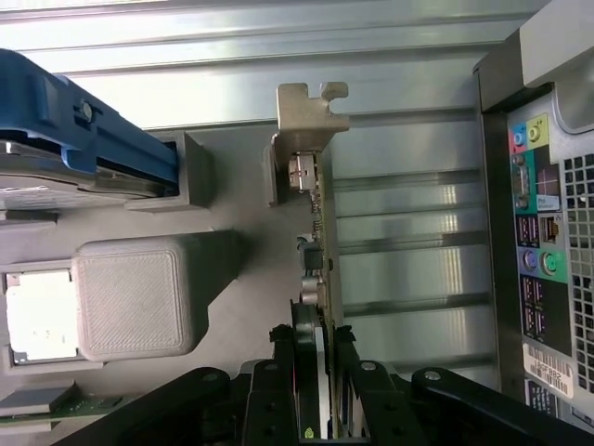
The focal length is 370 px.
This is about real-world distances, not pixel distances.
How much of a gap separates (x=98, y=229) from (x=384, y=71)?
204 mm

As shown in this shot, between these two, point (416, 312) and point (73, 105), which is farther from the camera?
point (416, 312)

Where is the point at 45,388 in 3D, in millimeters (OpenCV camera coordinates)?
(-153, 99, 221)

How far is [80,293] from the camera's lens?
0.278 feet

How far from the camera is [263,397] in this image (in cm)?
8.7

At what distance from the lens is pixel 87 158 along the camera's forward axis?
4.02 inches

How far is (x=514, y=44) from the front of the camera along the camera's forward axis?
0.181 metres

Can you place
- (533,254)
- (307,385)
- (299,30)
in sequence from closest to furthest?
(307,385), (533,254), (299,30)

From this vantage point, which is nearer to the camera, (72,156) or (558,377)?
(72,156)

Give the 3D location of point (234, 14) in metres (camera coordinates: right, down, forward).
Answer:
(-0.039, -0.135, 0.229)

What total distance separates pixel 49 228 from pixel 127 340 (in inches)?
6.98

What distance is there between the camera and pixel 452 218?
234 mm

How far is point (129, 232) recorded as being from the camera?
0.224 m

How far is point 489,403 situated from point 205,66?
22.8 cm

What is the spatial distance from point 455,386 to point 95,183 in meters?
0.130

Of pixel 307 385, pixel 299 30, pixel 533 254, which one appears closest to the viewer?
pixel 307 385

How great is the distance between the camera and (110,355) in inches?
3.37

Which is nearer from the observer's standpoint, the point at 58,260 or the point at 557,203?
the point at 557,203

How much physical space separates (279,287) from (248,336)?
0.036 meters

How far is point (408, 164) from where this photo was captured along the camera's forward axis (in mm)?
233

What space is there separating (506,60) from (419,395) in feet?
0.584

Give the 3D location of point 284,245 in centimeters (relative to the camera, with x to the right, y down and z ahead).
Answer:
(-0.7, 1.1, 22.7)

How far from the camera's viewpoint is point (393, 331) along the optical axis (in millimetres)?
235
